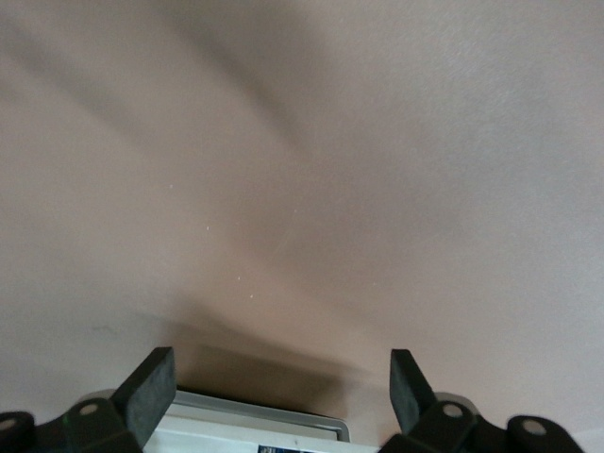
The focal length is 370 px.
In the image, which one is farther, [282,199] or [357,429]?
[357,429]

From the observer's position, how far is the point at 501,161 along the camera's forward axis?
233mm

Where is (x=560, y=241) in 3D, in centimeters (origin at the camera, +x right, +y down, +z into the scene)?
(19.4, 0.8, 27.6)

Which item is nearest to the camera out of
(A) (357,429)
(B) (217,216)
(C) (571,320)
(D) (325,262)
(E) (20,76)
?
(E) (20,76)

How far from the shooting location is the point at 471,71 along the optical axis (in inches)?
7.74

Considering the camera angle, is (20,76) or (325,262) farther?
(325,262)

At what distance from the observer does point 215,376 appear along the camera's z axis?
43.7cm

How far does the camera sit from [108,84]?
206mm

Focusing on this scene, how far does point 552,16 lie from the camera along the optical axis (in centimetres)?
17.9

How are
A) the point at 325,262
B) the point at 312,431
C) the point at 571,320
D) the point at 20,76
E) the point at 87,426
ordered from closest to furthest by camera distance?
the point at 87,426 → the point at 20,76 → the point at 325,262 → the point at 571,320 → the point at 312,431

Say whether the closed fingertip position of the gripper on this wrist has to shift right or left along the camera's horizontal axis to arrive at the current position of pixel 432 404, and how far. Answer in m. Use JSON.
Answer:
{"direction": "right", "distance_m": 0.050}

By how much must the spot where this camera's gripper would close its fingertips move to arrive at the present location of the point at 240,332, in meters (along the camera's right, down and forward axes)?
(-0.056, 0.042, 0.208)

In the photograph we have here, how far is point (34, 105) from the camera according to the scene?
21.6 centimetres

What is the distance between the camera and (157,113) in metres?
0.217

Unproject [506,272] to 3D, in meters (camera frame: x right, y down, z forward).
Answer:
(0.167, 0.035, 0.301)

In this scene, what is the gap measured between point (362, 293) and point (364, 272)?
1.13 inches

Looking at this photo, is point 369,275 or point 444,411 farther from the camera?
point 369,275

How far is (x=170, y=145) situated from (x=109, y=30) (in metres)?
0.068

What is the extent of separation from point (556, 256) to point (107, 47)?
0.340 meters

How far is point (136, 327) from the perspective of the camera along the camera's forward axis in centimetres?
37.0

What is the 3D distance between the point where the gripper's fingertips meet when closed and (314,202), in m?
0.127

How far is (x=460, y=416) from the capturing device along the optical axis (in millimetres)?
102

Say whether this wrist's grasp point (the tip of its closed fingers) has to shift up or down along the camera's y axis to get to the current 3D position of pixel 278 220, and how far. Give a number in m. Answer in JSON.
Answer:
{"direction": "up", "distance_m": 0.070}

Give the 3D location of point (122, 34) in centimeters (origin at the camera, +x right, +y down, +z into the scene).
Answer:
(-9.5, -10.2, 18.9)

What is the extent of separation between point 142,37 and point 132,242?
0.518 ft

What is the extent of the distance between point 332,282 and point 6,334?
35.4 centimetres

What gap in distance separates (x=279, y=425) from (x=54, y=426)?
42.7 cm
